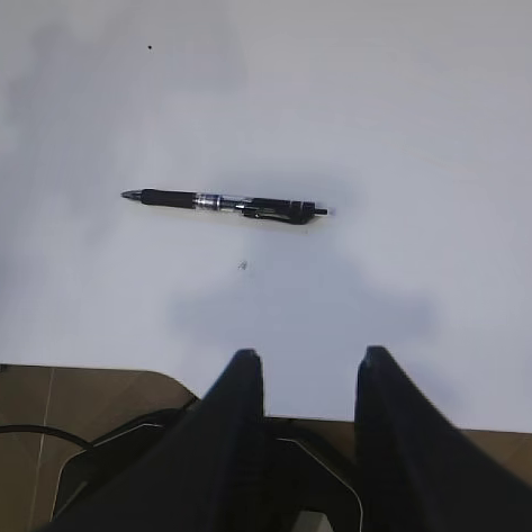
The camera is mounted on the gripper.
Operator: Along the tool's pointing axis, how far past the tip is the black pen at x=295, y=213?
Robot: about 24.9 centimeters
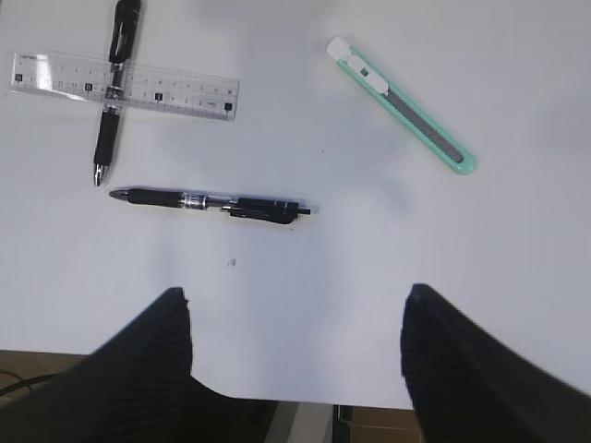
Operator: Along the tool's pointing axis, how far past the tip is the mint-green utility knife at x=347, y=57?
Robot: about 21.7 centimeters
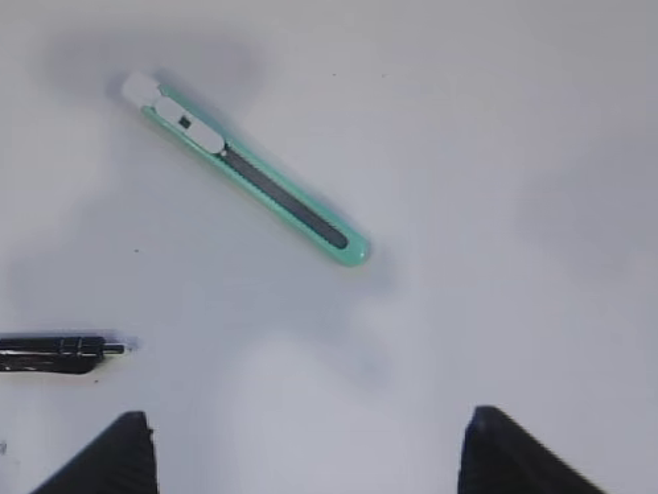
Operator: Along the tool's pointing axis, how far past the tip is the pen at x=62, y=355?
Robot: about 14.2 centimeters
